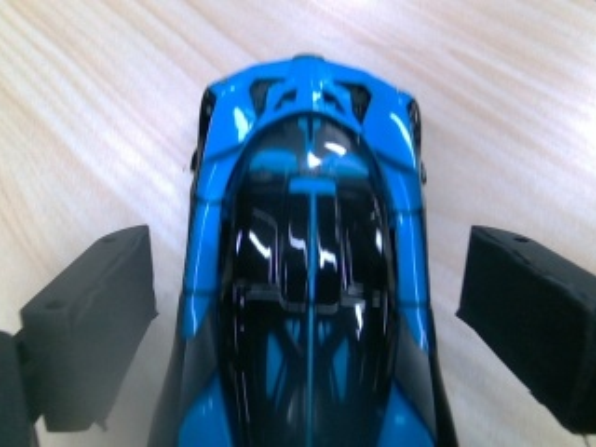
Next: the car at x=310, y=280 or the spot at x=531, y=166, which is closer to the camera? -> The car at x=310, y=280 is nearer the lens.
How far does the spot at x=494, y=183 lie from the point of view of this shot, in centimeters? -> 14.3 centimeters from the camera.
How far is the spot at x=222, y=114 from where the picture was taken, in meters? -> About 0.087 meters from the camera.
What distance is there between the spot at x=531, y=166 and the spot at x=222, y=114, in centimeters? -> They're about 11.4 centimeters apart.
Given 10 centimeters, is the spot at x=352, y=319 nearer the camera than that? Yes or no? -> Yes.
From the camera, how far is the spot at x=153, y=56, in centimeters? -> Maybe 15.8 centimeters.
